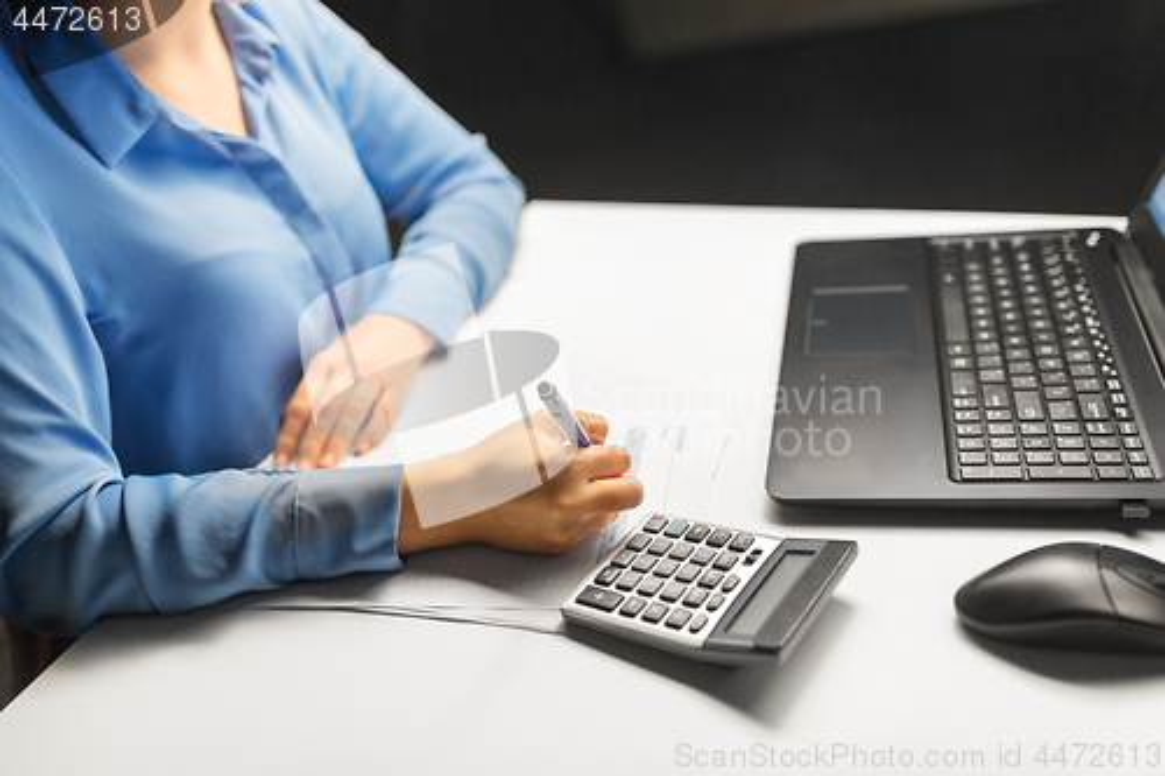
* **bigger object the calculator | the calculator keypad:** the calculator
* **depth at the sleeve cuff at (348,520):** 27.9 in
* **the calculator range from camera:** 25.4 in
